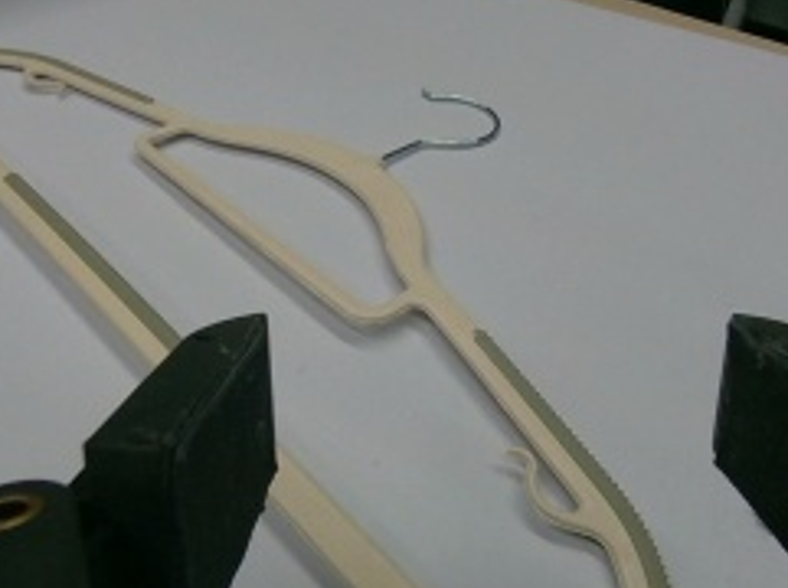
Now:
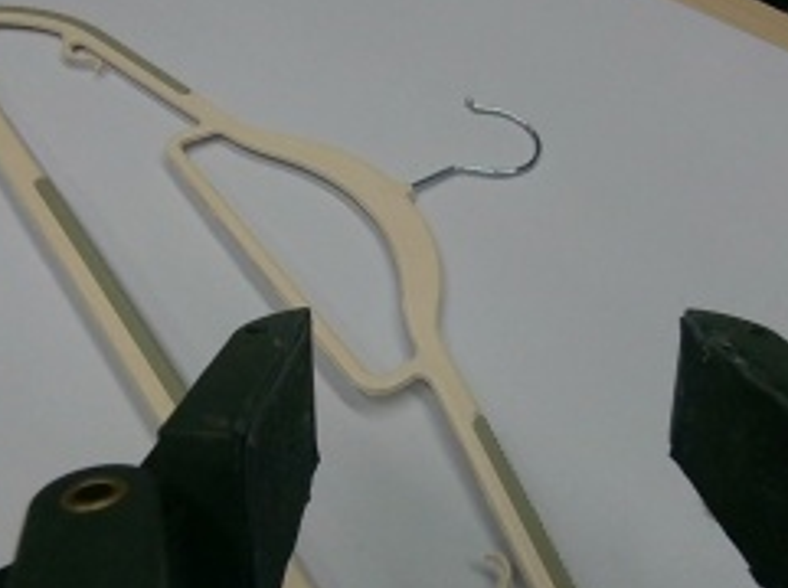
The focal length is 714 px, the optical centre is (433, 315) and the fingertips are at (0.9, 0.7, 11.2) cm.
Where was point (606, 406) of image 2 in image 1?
[605, 319]
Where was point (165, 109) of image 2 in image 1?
[130, 118]
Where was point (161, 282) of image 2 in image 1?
[142, 256]
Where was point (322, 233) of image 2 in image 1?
[298, 202]
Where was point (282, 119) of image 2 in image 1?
[247, 117]
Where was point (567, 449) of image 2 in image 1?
[573, 356]
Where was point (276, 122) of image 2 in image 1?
[241, 120]
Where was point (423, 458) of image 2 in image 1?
[427, 374]
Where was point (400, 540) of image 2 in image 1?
[415, 448]
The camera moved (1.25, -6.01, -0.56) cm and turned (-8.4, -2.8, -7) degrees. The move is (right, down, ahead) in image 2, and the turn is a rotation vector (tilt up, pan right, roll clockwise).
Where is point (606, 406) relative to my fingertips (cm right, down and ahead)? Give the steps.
In image 1: (605, 319)
Lens distortion: small
Corrected for the turn = (605, 319) rotated by (8.4, 2.8, 7) degrees = (649, 237)
Disparity in y = 237 − 406 = -169 px
Pixels from centre = 237 − 315 = -78 px
Depth = (focal length × move down − pixels from centre × move ahead) ÷ disparity = (714 × (-6.01) − (-78) × (-0.56)) ÷ (-169) = (-4291.14 − 43.68) ÷ (-169) = -4334.82 ÷ (-169) = 25.6 cm
Right of the camera = (x − centre x) × depth ÷ focal length = (606 − 433) × 25.6 ÷ 714 = 6.2 cm
Down from the camera = (y − centre y) × depth ÷ focal length = (406 − 315) × 25.6 ÷ 714 = 3.3 cm
Offset = (right, down, depth) − fingertips = (6.2, 3.3, 25.6) − (0.9, 0.7, 11.2) = (5.3, 2.6, 14.4) cm
Is that point where the fingertips would close? no
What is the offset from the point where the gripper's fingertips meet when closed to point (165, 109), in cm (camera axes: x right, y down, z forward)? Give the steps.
In image 1: (130, 118)
Lens distortion: small
Corrected for the turn = (130, 118) rotated by (8.4, 2.8, 7) degrees = (188, -31)
Disparity in y = -31 − 109 = -140 px
Pixels from centre = -31 − 315 = -346 px
Depth = (focal length × move down − pixels from centre × move ahead) ÷ disparity = (714 × (-6.01) − (-346) × (-0.56)) ÷ (-140) = (-4291.14 − 193.76) ÷ (-140) = -4484.9 ÷ (-140) = 32.0 cm
Right of the camera = (x − centre x) × depth ÷ focal length = (165 − 433) × 32.0 ÷ 714 = -12.0 cm
Down from the camera = (y − centre y) × depth ÷ focal length = (109 − 315) × 32.0 ÷ 714 = -9.2 cm
Offset = (right, down, depth) − fingertips = (-12.0, -9.2, 32.0) − (0.9, 0.7, 11.2) = (-12.9, -9.9, 20.8) cm
Is that point where the fingertips would close? no
